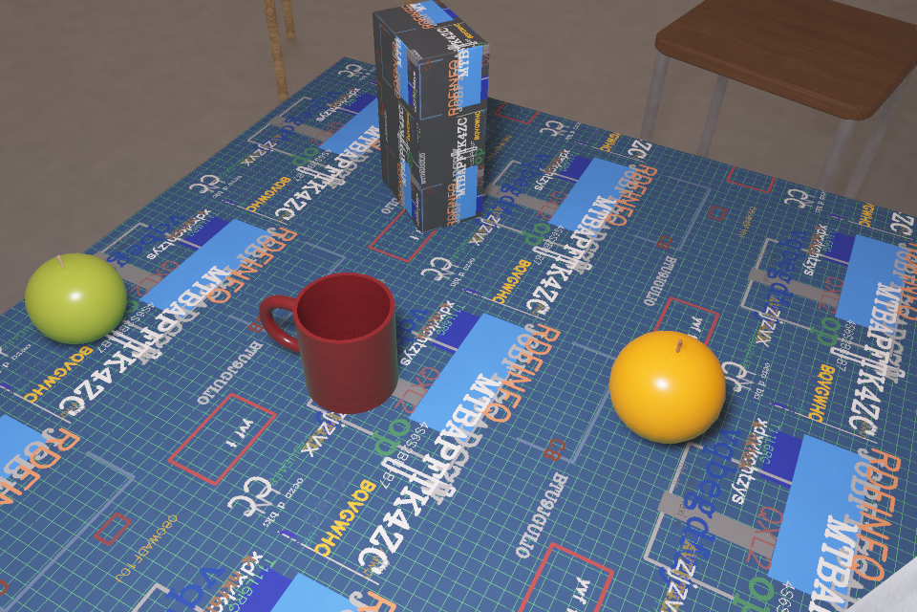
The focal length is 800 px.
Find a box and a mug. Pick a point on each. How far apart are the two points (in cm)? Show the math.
Box: at (432, 112), depth ≈ 64.2 cm
Mug: at (341, 316), depth ≈ 60.1 cm
Difference in the image plane ≈ 17.7 cm
Depth difference = 64.2 - 60.1 = 4.1 cm
Straight-line distance = √(difference in the image plane² + depth difference²) = √(17.7² + 4.1²) = 18.2 cm
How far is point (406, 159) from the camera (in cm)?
70.0
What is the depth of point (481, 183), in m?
0.718
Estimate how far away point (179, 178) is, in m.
1.998
